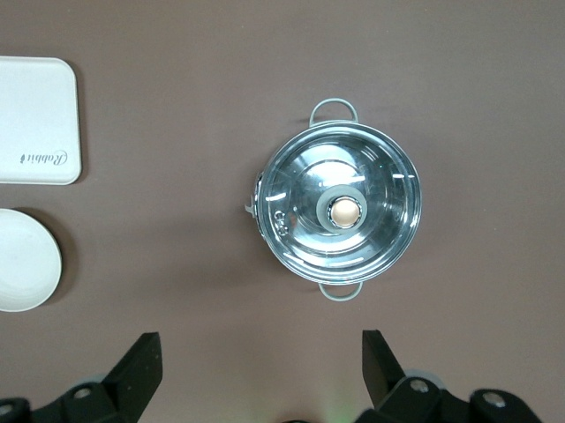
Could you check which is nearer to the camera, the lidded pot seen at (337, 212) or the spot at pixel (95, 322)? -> the lidded pot seen at (337, 212)
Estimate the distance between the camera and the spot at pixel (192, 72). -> 23.6 inches
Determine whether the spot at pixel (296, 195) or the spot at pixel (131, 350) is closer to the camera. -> the spot at pixel (131, 350)
